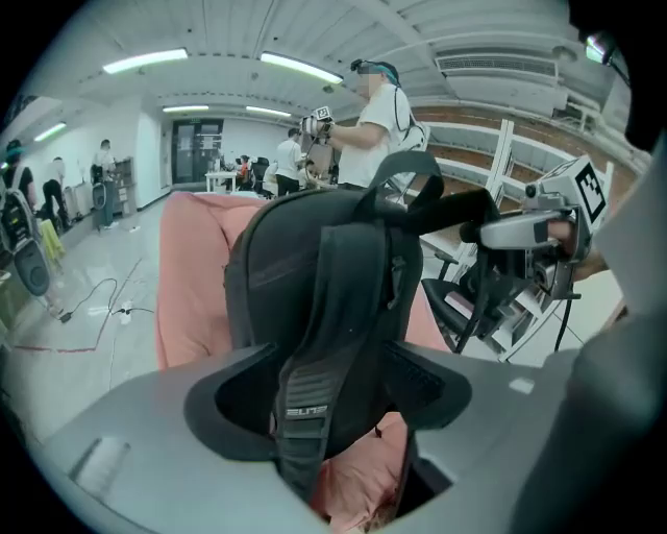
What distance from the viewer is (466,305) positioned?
81.6 cm

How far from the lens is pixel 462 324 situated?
733 mm

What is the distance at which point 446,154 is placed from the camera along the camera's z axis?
1.686 meters

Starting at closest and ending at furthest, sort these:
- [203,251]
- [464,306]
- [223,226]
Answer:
[203,251], [223,226], [464,306]

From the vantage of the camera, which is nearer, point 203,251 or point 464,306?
point 203,251

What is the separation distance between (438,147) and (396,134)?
79.85 inches

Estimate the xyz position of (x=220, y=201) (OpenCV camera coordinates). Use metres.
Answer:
(-0.248, -0.144, 0.291)

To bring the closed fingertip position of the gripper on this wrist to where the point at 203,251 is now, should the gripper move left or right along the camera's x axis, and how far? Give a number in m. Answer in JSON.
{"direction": "left", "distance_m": 0.244}

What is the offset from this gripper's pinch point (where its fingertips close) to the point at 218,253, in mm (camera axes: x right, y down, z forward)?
(-226, -78, 151)

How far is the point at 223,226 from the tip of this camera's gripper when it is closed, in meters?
0.328

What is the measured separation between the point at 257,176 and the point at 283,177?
98.7cm

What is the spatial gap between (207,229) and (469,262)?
2072mm

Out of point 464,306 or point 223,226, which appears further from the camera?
point 464,306

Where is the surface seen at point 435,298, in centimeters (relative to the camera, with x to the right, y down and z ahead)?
(67.0, 20.9, 92.0)

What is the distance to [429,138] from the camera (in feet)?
5.434

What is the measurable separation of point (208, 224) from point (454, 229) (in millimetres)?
2518

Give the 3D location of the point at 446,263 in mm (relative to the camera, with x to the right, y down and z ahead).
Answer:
(950, -31, 1154)

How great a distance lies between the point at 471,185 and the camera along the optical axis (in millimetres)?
1537

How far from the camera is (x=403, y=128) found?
0.599 m

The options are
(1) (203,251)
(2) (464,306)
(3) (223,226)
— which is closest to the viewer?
(1) (203,251)

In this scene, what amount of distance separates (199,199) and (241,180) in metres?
4.628

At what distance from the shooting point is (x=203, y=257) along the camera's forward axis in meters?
0.239

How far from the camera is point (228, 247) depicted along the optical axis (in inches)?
11.51

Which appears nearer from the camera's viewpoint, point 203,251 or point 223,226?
point 203,251

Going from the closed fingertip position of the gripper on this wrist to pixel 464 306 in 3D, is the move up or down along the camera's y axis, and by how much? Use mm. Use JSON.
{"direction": "down", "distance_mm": 191}

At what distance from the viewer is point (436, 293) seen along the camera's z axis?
0.962m

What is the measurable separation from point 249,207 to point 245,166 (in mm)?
4713
